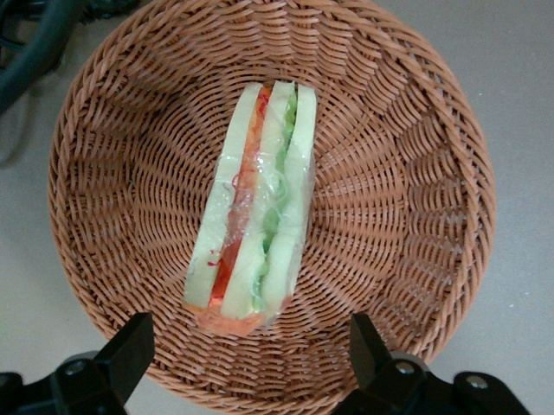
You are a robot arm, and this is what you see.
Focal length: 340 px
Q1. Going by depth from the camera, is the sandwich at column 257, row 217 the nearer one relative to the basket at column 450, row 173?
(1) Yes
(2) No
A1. 1

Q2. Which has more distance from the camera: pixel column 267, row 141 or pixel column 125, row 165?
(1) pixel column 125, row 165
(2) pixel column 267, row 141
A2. 1

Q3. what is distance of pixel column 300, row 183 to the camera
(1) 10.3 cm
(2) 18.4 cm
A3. 2

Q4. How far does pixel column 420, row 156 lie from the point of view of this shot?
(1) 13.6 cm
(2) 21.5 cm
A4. 2

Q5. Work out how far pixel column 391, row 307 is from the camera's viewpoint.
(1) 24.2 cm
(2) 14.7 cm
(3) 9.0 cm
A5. 1

